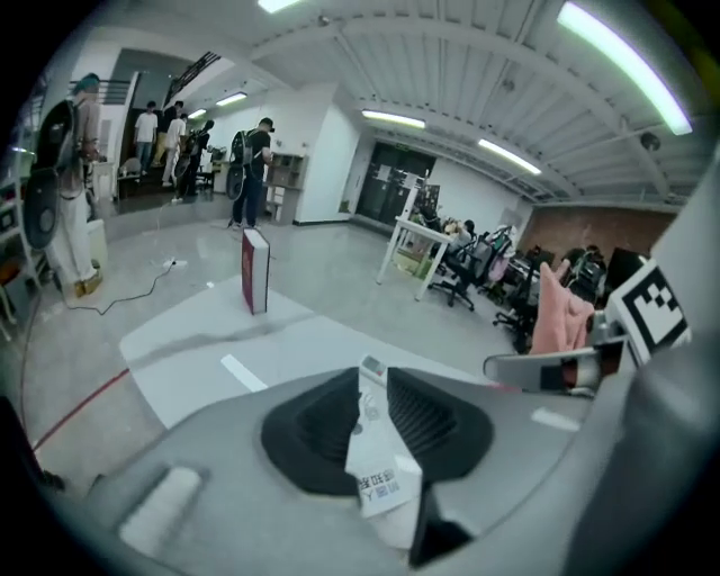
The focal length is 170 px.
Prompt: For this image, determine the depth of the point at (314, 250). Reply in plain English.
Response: The distance from the camera to the point at (314, 250) is 2.23 m.

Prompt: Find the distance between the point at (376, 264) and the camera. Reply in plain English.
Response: The scene depth at the point at (376, 264) is 2.44 m.

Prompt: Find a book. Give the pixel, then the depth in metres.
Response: (257, 272), 0.40 m

